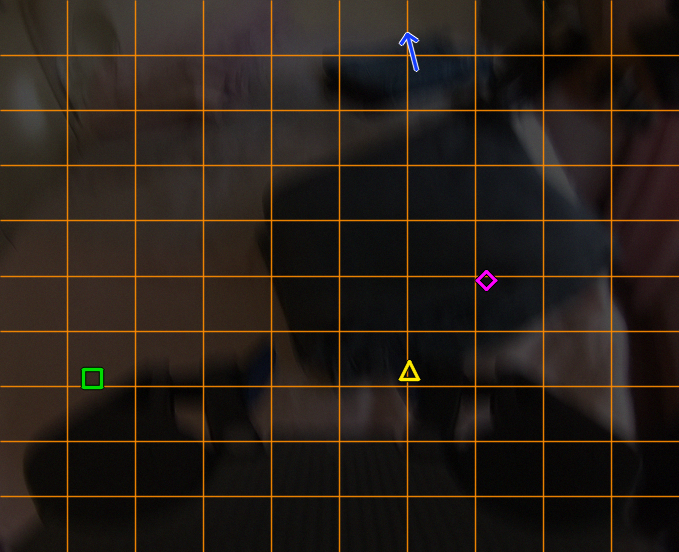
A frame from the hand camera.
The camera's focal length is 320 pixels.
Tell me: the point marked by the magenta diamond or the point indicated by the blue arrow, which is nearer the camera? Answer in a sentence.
Of the point indicated by the blue arrow and the point marked by the magenta diamond, the one nearer the lens is the point marked by the magenta diamond.
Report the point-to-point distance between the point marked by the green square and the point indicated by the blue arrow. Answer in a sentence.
Measured in 3D, the distance from the point marked by the green square to the point indicated by the blue arrow is 1.084 metres.
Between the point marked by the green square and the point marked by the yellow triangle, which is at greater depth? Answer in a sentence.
Of the pair the point marked by the green square and the point marked by the yellow triangle, the one farther out is the point marked by the green square.
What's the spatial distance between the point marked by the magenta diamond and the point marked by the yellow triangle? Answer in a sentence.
The distance of the point marked by the magenta diamond from the point marked by the yellow triangle is about 0.128 metres.
